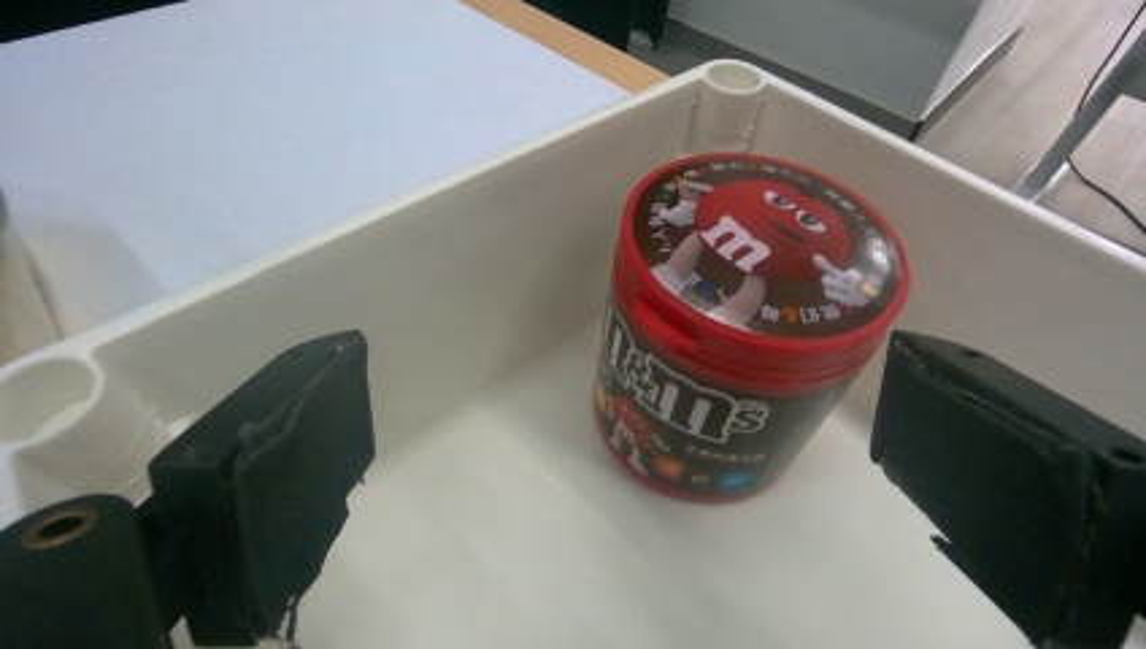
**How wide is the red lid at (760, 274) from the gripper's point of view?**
0.060 metres

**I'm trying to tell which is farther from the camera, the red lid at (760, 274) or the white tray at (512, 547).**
the white tray

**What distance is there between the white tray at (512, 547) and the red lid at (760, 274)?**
0.096 metres

